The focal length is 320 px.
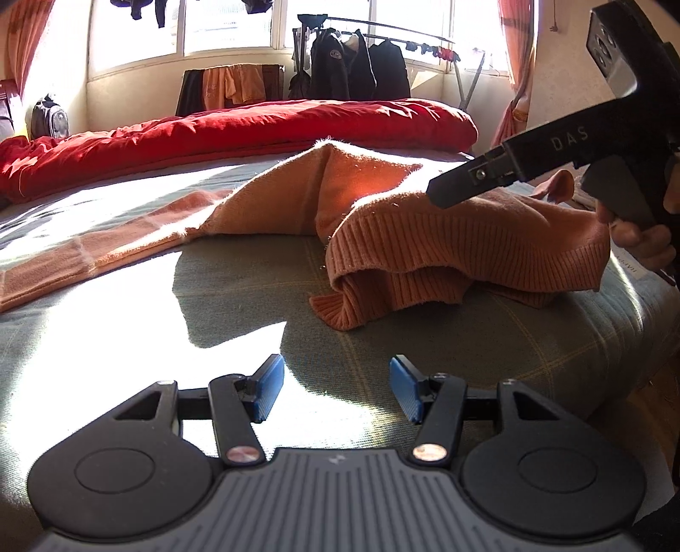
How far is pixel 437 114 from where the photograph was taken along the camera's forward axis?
95.8 centimetres

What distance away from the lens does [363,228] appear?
24.8 cm

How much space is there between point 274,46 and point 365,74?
107.6cm

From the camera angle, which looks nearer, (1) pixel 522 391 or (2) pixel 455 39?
(1) pixel 522 391

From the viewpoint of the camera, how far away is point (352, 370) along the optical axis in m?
0.20

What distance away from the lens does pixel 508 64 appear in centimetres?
150.4

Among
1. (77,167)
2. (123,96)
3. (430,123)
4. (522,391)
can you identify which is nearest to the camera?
(522,391)

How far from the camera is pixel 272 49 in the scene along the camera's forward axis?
76.08 inches

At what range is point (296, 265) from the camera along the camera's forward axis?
0.31 m

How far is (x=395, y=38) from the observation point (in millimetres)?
2020

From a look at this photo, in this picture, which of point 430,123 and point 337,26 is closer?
point 430,123

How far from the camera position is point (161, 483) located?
4.5cm

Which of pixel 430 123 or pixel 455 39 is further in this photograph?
pixel 455 39

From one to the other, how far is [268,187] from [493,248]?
23.3 cm

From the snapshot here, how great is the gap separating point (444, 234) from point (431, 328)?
7.8cm

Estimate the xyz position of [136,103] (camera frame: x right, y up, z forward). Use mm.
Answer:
(-1528, 1399, 1762)

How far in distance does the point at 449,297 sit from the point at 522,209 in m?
0.12

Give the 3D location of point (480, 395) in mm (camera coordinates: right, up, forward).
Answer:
(47, -35, 91)

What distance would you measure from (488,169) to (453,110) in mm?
1090

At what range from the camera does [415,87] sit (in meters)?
2.42

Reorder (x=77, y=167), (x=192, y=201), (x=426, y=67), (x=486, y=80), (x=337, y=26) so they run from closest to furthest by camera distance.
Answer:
(x=192, y=201) < (x=77, y=167) < (x=337, y=26) < (x=486, y=80) < (x=426, y=67)

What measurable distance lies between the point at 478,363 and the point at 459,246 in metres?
0.10

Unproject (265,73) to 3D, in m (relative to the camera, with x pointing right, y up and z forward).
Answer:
(-0.427, 1.286, 1.566)
